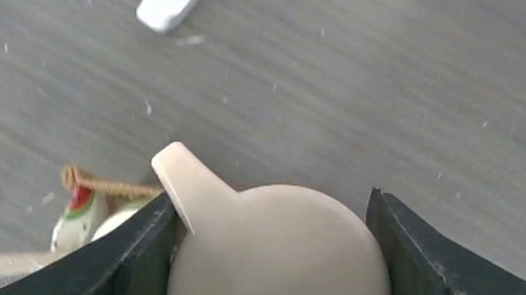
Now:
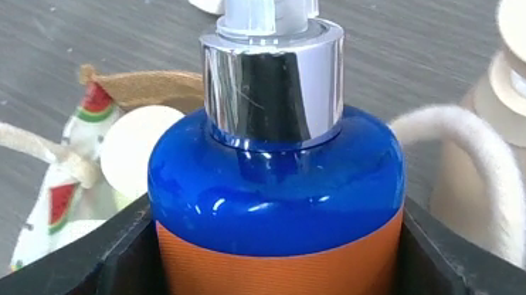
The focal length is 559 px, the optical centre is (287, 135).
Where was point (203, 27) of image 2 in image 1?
[151, 42]
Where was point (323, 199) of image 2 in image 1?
moved
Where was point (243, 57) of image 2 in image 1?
moved
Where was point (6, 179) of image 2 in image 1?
out of view
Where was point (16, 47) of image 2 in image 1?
out of view
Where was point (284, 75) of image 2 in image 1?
moved
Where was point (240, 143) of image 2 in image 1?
moved
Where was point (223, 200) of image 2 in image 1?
moved
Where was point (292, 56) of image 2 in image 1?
out of view
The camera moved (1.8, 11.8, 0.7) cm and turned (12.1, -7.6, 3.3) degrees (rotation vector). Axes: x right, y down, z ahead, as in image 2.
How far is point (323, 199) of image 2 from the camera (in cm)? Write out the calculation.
Same point in image 1: it moved, so can't triangulate
Estimated depth ~ 10.3 cm
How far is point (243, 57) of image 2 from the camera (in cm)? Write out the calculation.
Same point in image 1: it moved, so can't triangulate
Estimated depth ~ 10.1 cm
